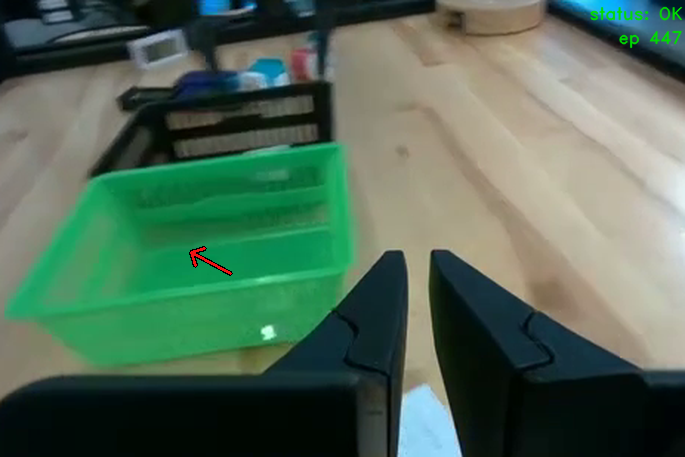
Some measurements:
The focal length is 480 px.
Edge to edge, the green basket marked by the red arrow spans 0.154 metres.
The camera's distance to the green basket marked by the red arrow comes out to 0.311 metres.
